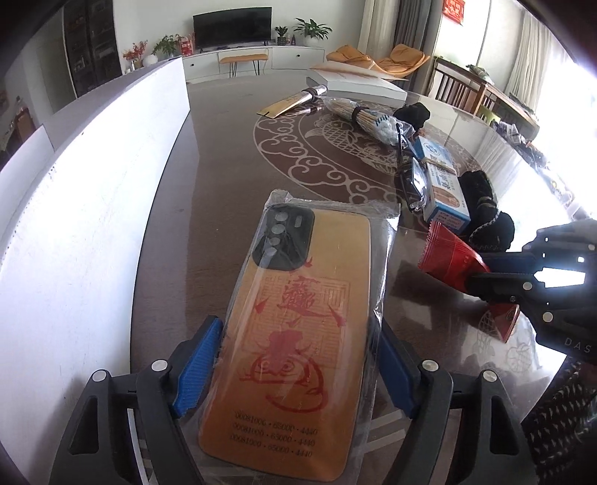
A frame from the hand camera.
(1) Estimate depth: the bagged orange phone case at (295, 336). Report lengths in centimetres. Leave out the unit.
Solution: 10.1
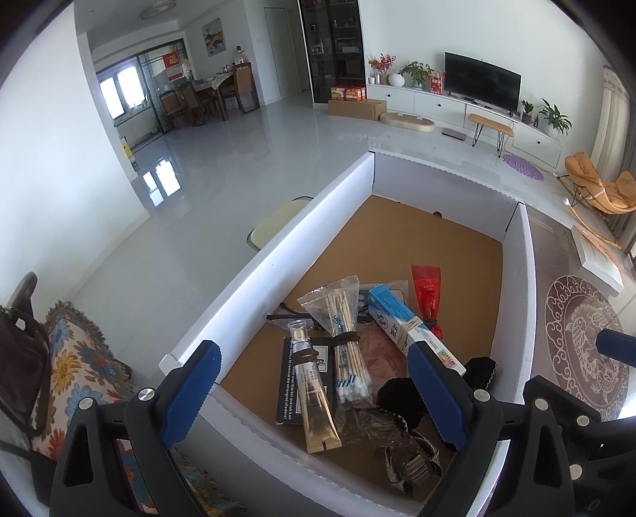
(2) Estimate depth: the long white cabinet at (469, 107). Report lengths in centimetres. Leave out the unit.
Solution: 168.3
